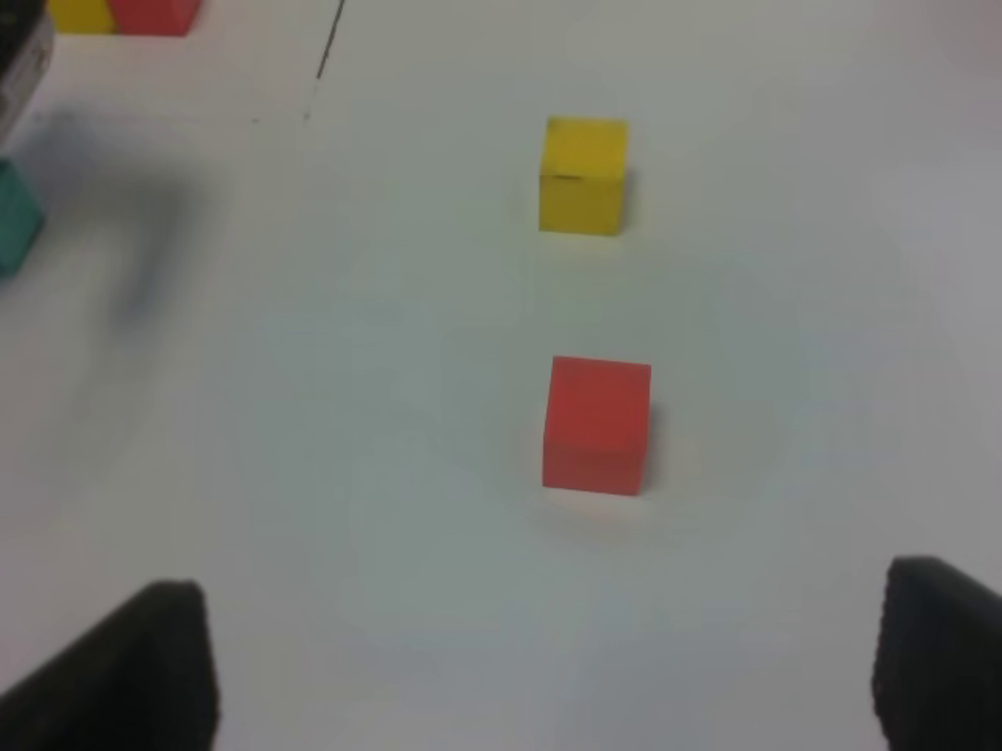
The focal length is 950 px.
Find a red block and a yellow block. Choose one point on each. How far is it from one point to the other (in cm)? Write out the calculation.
Red block: pixel (595, 424), depth ≈ 37.1 cm
Yellow block: pixel (583, 176), depth ≈ 45.1 cm
Offset across the image ≈ 11.4 cm
Depth offset = 45.1 - 37.1 = 8.0 cm
Distance = √(offset across the image² + depth offset²) = √(11.4² + 8.0²) = 13.9 cm
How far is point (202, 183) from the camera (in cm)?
51.0
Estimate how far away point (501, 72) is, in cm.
56.3
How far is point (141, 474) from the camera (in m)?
0.41
